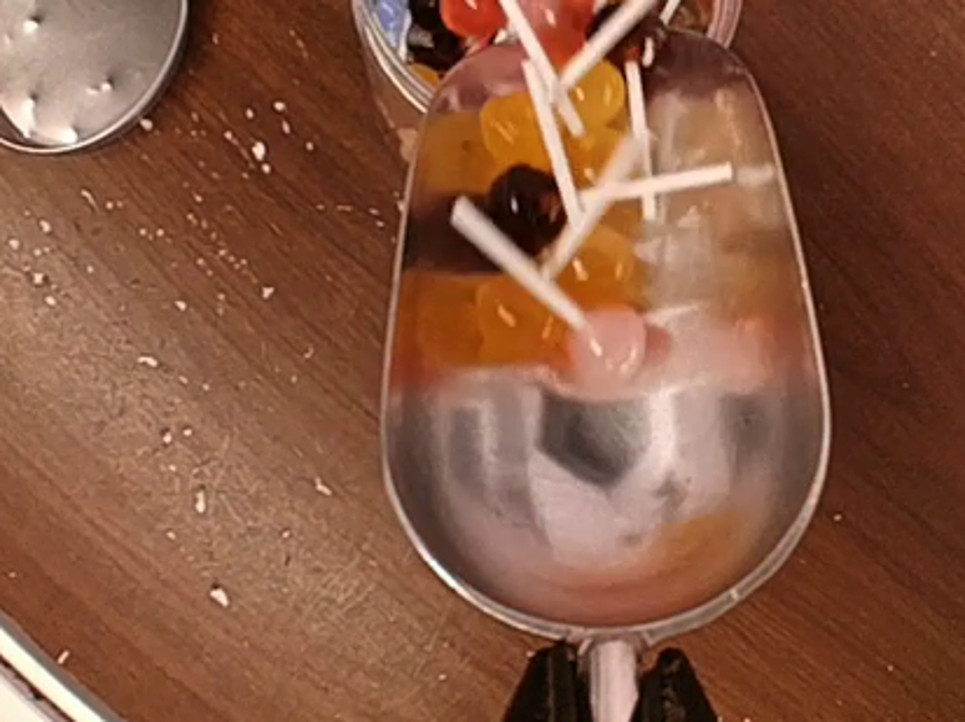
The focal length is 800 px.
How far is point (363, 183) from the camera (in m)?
0.240
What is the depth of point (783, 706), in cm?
26.3
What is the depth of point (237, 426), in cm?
22.7
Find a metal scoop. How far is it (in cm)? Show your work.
Position in the image: (604, 512)
Edge pixels: (385, 445), (827, 410)
Size in the image = sqrt((827 - 385)^2 + (445 - 410)^2) = 443 px
True size ≈ 5.9 cm
Distance = focal length * true size / size in the image = 800 * 5.9 / 443 = 10.7 cm
